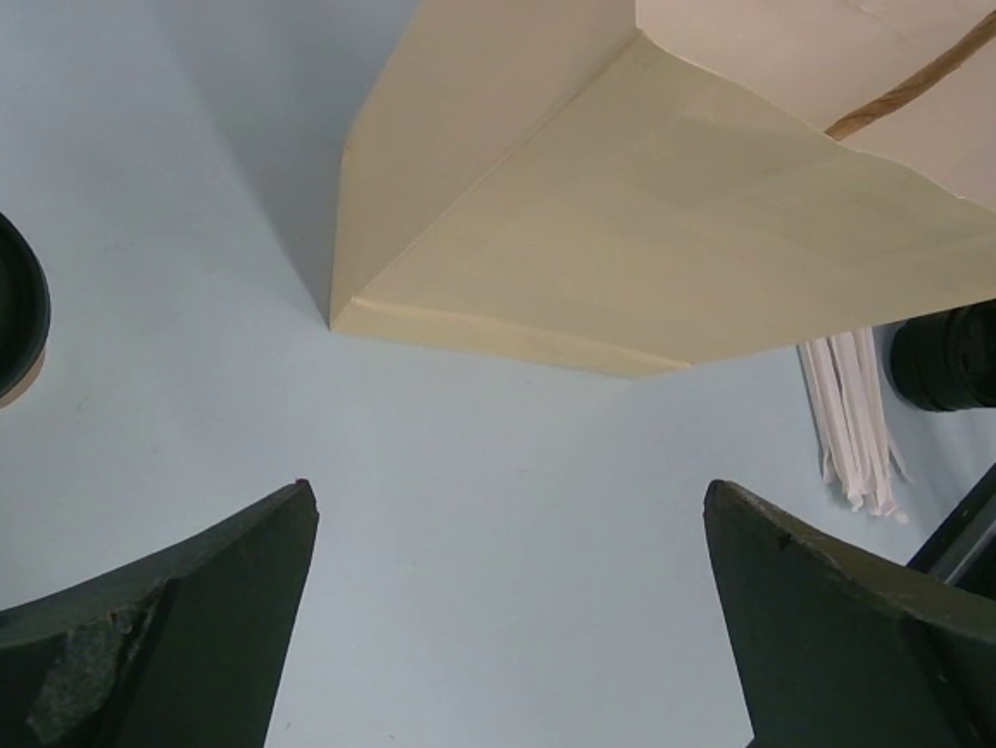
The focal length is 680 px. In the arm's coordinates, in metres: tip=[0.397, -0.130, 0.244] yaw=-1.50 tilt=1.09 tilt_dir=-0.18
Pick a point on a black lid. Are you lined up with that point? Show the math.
Black lid: pixel (0, 280)
Spot straight below the gripper: (325, 501)
Error right in the picture ≈ -0.126 m
Error up in the picture ≈ 0.071 m
Picture right, in the arm's axes = (cos(yaw), sin(yaw)) = (cos(-1.50), sin(-1.50)) = (0.071, -0.997)
Picture up, in the arm's axes = (-sin(yaw), cos(yaw)) = (0.997, 0.071)
Move = error right × picture right + error up × picture up = -0.126 × (0.071, -0.997) + 0.071 × (0.997, 0.071) = (0.062, 0.131) m
New position = tip + move = (0.397, -0.130) + (0.062, 0.131) = (0.459, 0.001) m
Length of the move = √(0.062² + 0.131²) = 0.145 m
Lined up (within 0.02 m)? 0.145 ≥ 0.02, so no
